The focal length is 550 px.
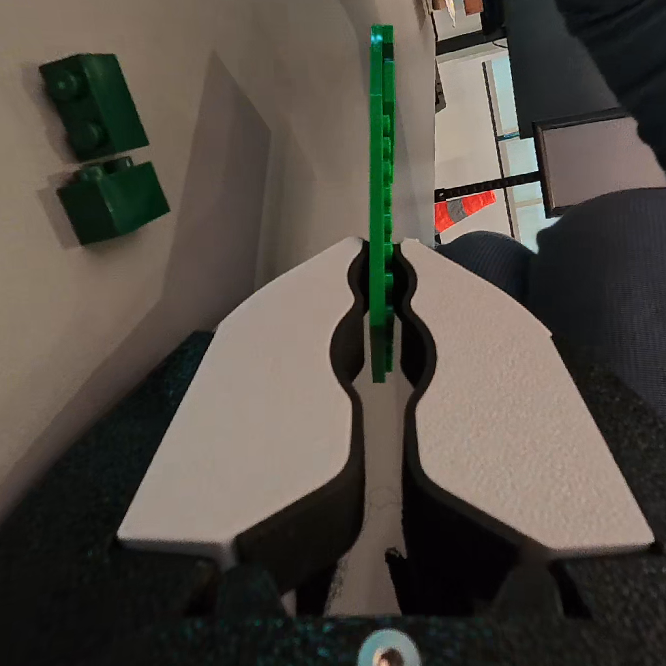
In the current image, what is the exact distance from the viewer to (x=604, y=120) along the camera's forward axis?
121.8 centimetres

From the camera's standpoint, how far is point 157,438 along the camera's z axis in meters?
0.080

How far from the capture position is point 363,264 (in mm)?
120

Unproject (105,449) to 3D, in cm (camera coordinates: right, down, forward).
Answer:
(-3.0, 1.5, 7.9)

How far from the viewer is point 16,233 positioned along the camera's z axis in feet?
0.273

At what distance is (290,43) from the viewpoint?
0.204 metres

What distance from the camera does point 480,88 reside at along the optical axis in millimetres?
4233

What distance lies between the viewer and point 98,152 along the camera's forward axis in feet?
0.310

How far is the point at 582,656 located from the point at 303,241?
0.511 feet

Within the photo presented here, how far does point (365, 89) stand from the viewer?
31.7 cm

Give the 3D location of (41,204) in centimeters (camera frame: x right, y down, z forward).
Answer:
(-4.4, -2.1, 8.8)

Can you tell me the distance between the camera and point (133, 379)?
0.338ft

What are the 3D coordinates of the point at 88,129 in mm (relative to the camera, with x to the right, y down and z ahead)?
(-39, -34, 90)
